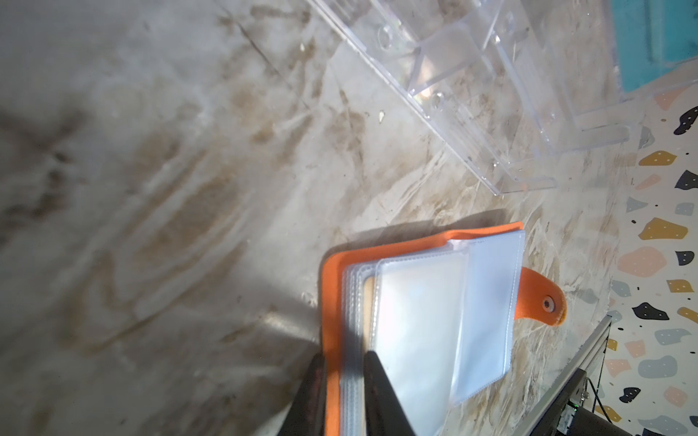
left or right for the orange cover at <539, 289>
Right, that's it.
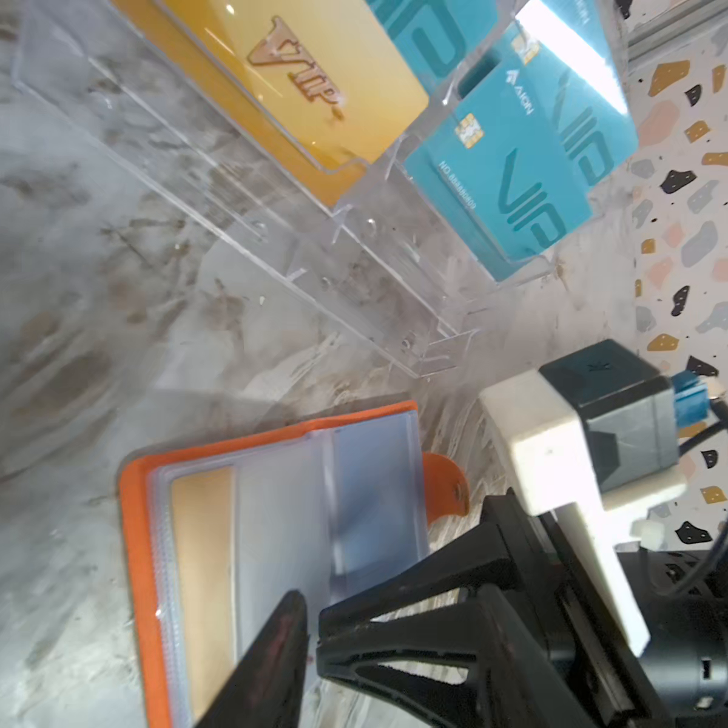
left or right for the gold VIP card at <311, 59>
Left, that's it.
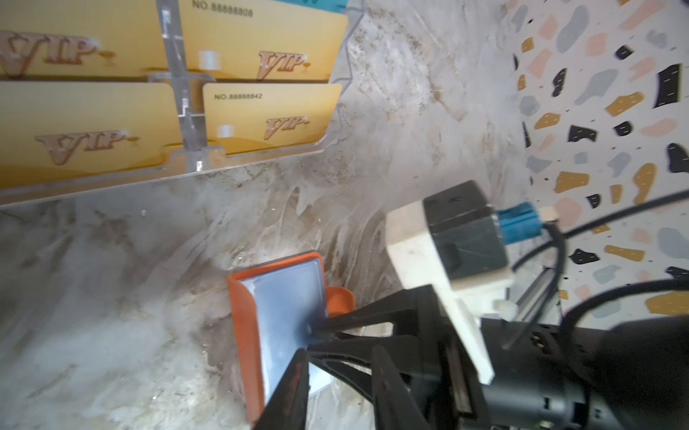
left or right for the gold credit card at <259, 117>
Left, that's it.
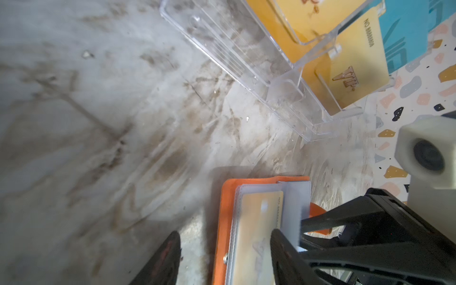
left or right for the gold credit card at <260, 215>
Right, that's it.
